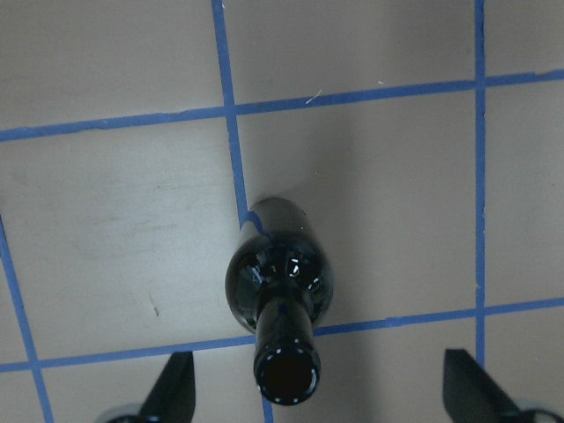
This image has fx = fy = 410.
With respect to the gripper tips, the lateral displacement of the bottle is 16 millimeters left.
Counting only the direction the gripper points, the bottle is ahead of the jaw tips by 82 millimeters.
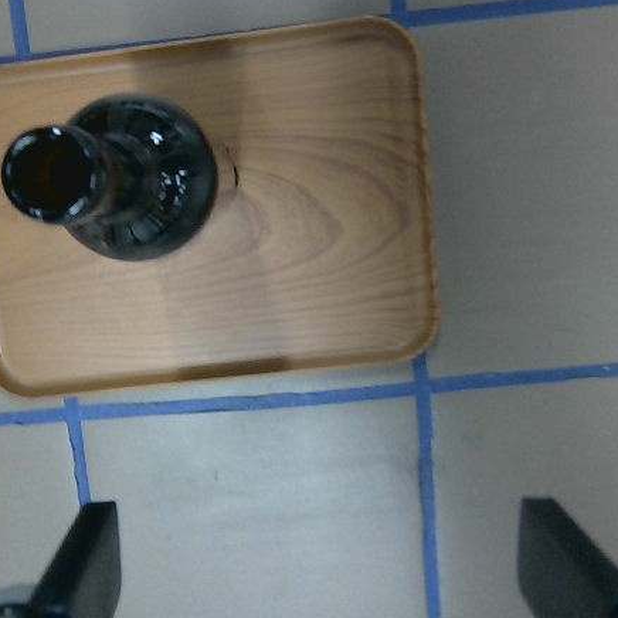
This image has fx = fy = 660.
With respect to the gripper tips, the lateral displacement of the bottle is 57 millimeters left.
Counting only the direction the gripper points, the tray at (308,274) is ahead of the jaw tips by 283 millimeters.
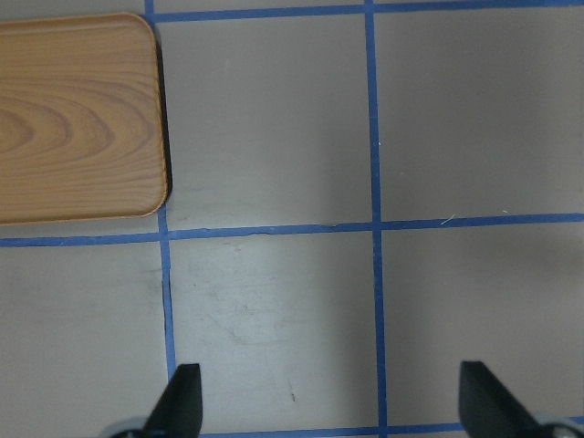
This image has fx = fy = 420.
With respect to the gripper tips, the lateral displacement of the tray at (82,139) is 249 millimeters left.
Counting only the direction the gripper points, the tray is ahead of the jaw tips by 324 millimeters.
